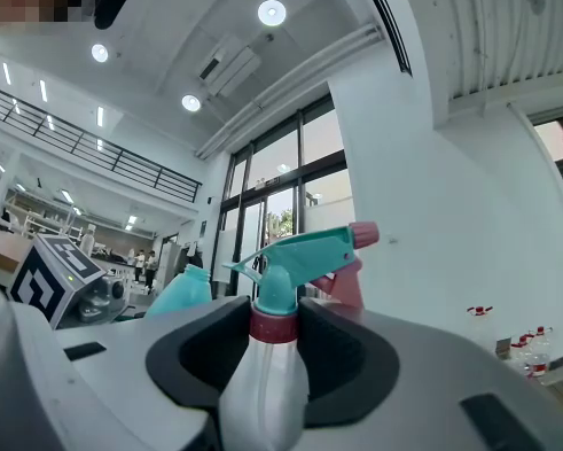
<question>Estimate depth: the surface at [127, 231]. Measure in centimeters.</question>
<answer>472.0</answer>
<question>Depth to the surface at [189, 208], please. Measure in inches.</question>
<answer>164.5</answer>
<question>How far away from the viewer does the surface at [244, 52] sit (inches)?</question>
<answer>94.6</answer>
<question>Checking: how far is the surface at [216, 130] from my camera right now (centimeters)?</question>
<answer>427.1</answer>
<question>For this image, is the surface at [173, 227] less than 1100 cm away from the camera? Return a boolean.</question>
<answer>true</answer>
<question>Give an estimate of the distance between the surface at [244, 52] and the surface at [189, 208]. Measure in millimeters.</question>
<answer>3815</answer>
